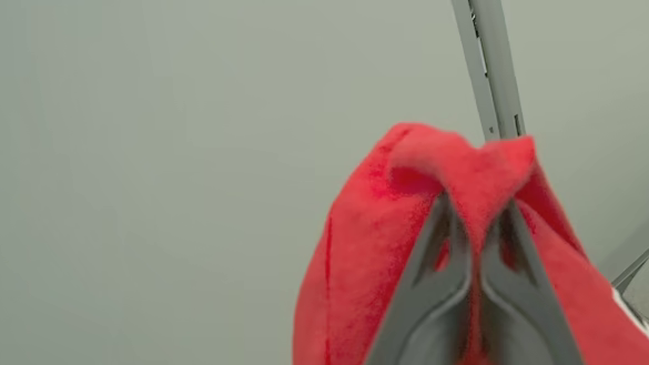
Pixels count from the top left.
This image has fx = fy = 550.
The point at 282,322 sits 65.9 centimeters from the camera.
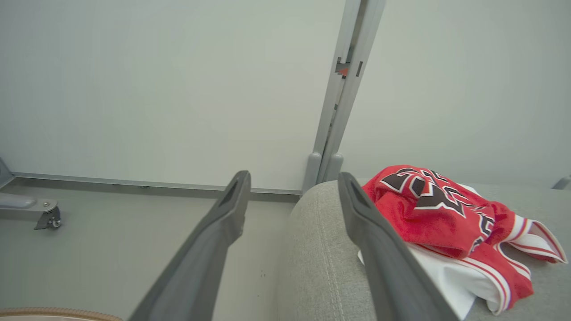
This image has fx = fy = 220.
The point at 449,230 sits 20.3 centimeters from the camera.
